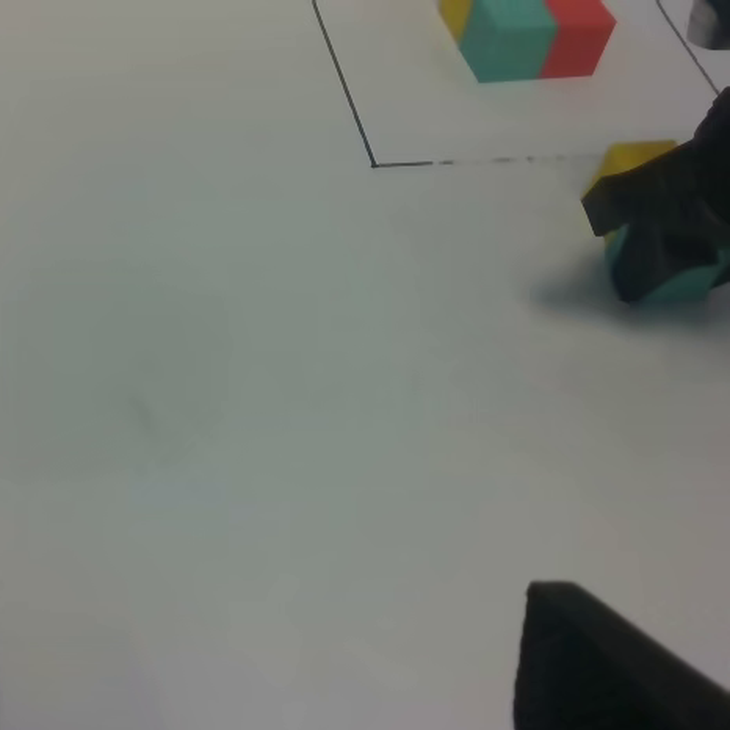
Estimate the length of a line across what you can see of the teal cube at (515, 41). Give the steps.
Actual size ≈ 5.6 cm
Edges: (461, 41), (553, 41)
Size in the image = 553 - 461 = 92 px
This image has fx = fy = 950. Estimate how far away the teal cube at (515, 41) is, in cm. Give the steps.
Depth = focal length × actual size / size in the image = 950 × 5.6 / 92 = 57.8 cm
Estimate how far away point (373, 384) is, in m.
0.436
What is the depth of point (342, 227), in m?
0.498
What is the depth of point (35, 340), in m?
0.434
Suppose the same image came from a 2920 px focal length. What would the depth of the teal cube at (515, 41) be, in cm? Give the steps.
Depth = focal length × actual size / size in the image = 2920 × 5.6 / 92 = 177.7 cm
